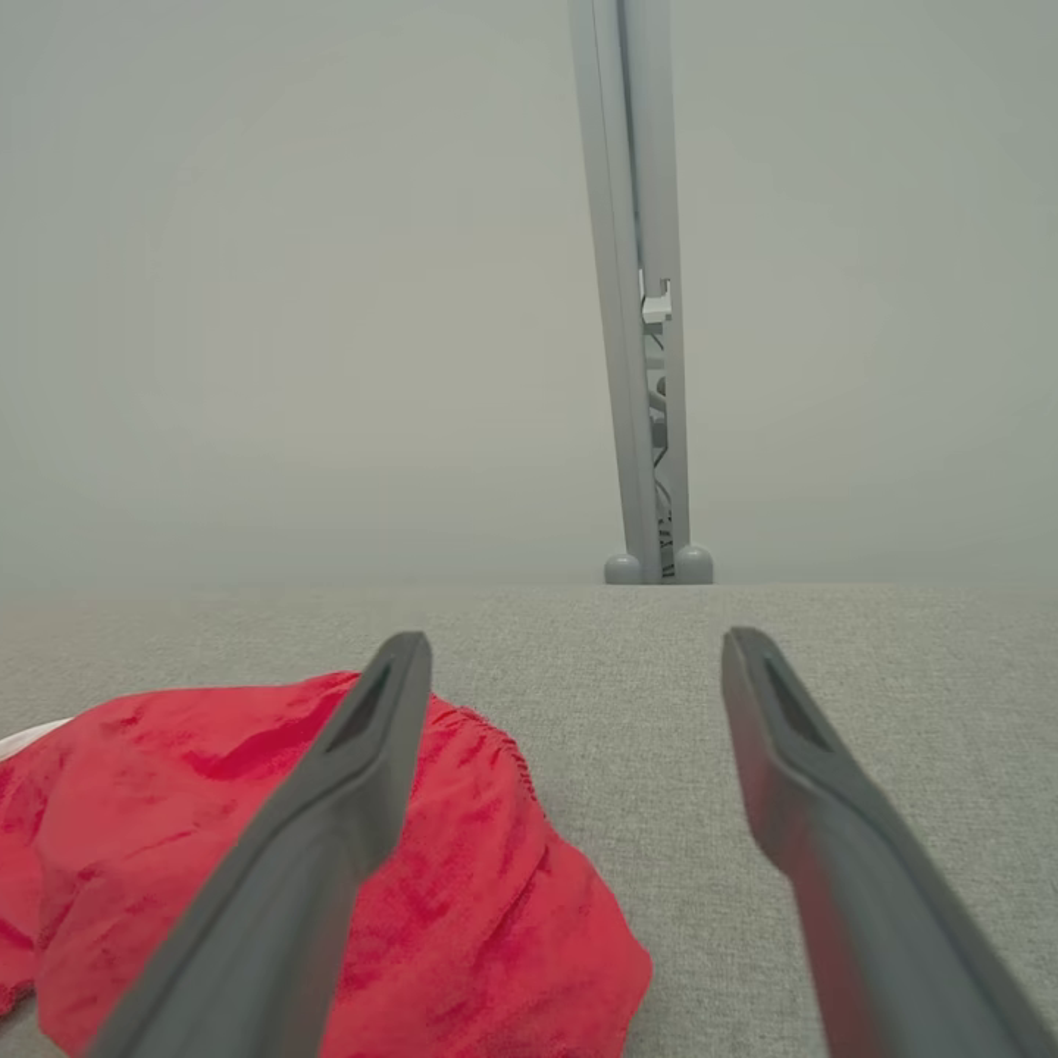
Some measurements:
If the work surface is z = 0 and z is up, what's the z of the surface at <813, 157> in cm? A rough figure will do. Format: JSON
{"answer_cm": 23}
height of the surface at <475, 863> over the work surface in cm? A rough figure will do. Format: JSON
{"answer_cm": 6}
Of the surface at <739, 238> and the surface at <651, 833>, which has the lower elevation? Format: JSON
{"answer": "surface at <651, 833>"}
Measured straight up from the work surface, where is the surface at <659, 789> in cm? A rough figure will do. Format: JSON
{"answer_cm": 0}
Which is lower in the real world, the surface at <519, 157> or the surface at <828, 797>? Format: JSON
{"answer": "surface at <828, 797>"}
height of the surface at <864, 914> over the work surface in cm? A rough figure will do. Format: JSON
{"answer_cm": 15}
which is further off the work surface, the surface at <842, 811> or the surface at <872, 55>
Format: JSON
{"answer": "surface at <872, 55>"}
